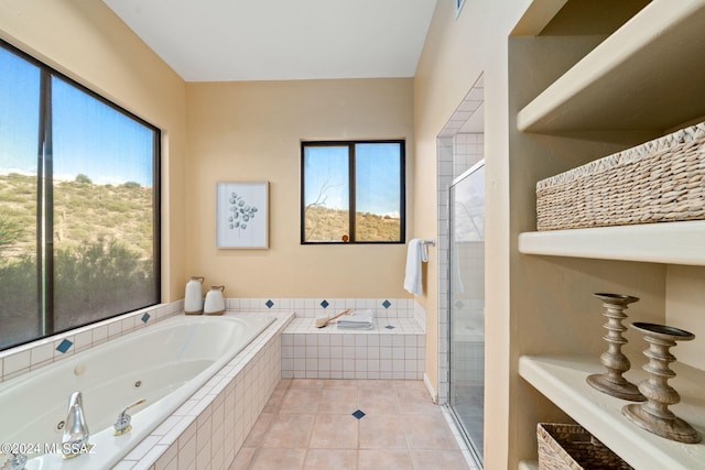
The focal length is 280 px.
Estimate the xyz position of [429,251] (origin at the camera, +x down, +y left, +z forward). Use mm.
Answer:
(125, -578, 2127)

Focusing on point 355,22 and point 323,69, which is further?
point 323,69

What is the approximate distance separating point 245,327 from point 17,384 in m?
1.18

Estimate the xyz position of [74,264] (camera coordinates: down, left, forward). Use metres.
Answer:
(0.18, 1.73, 1.75)

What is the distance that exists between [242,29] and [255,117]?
2.51 ft

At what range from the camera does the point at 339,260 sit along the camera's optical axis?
107 inches

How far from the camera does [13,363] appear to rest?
1.35 meters

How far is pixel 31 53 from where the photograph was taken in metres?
1.47

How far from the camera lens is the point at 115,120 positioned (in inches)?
80.7

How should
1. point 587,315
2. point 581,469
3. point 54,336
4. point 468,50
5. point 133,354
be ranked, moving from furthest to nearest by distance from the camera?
point 133,354, point 54,336, point 468,50, point 587,315, point 581,469

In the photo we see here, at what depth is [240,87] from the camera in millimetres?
2709

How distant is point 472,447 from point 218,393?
4.44 feet

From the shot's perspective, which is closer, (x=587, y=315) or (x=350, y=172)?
(x=587, y=315)

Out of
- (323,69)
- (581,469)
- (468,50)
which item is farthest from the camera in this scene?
(323,69)

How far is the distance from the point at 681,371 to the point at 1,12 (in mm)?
2915

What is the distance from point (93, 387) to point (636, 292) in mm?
2568

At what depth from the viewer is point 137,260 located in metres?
2.26

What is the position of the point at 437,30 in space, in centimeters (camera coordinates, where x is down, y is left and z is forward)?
(-131, -54, 179)

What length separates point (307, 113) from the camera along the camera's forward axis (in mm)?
2693

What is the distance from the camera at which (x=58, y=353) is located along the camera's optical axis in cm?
156

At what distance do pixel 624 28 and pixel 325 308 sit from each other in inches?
100

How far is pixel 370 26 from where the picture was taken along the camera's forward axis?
2.02 m
